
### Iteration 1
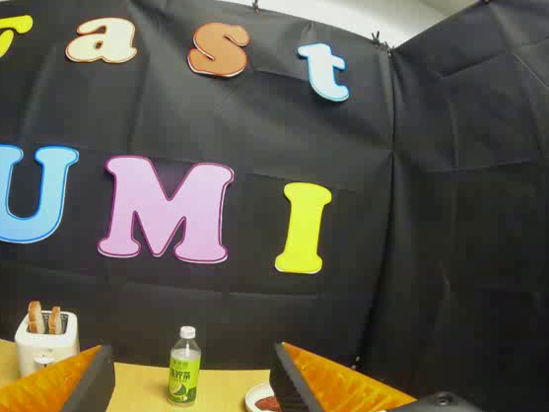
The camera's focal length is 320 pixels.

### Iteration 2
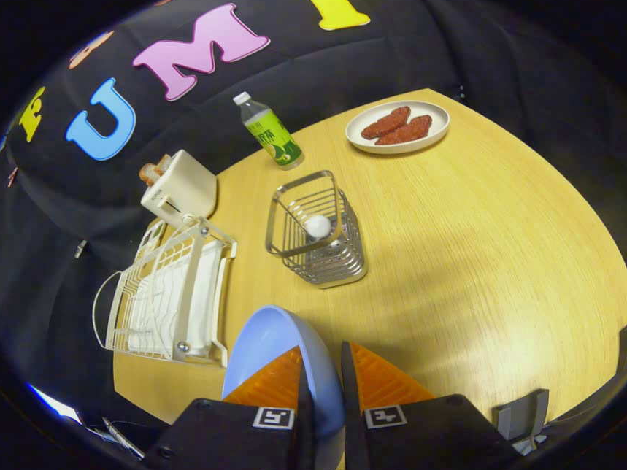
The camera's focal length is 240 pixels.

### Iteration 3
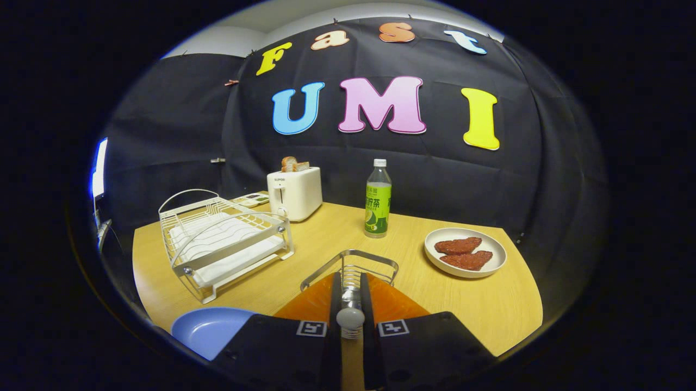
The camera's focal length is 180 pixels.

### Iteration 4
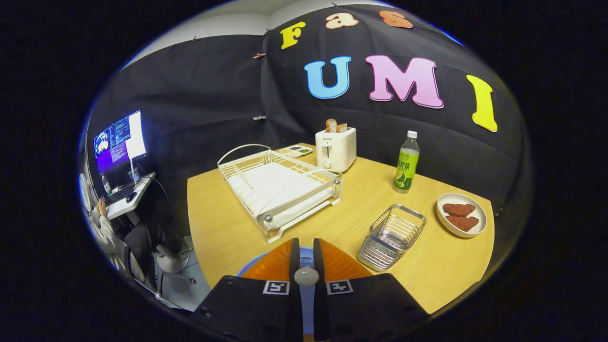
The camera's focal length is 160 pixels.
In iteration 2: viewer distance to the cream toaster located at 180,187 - 17.6 inches
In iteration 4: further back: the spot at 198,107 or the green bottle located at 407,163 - the spot at 198,107
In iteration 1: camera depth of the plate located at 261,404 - 21.4 inches
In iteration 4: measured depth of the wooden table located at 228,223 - 14.1 inches
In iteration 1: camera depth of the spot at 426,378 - 30.0 inches
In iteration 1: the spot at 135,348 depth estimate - 28.5 inches
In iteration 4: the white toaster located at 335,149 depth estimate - 20.2 inches
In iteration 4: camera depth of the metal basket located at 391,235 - 10.4 inches
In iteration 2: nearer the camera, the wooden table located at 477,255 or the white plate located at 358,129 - the wooden table
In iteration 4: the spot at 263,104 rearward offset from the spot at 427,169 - 19.8 inches
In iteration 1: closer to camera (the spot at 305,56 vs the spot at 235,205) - the spot at 235,205
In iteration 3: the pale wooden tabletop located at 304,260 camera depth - 13.0 inches
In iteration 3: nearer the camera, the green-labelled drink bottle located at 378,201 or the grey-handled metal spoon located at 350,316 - the grey-handled metal spoon
